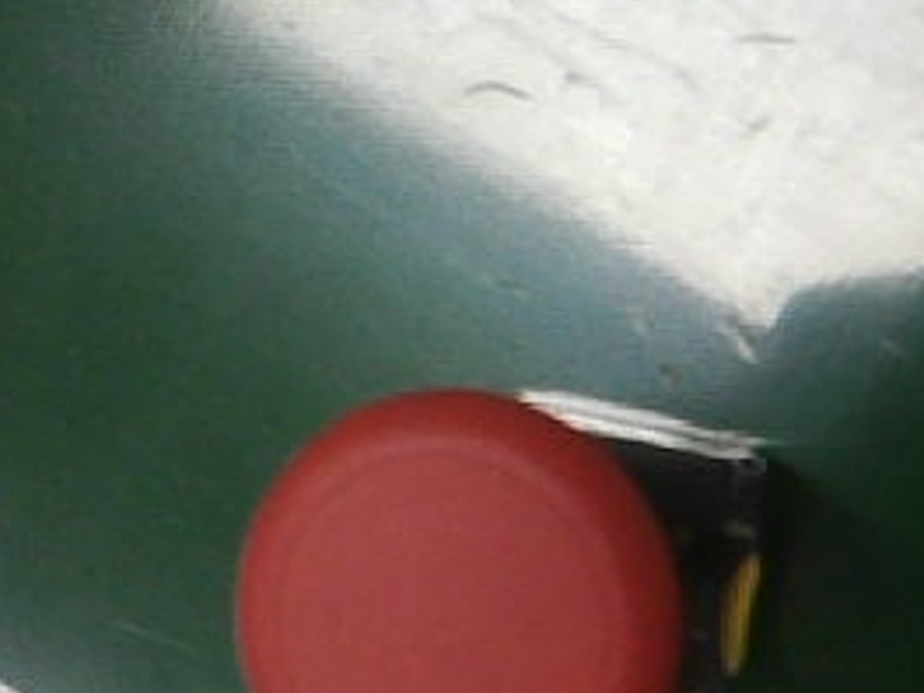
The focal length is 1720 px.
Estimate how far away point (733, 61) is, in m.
0.20
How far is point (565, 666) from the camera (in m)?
0.13
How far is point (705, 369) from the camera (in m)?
0.21
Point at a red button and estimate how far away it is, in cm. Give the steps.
Pixel: (460, 589)
Edges: (239, 619), (680, 619)
Size in pixels = 680 - 239 = 441 px
Real size ≈ 3.6 cm
Distance from the camera = focal length * real size / size in pixels = 1720 * 3.6 / 441 = 14.0 cm
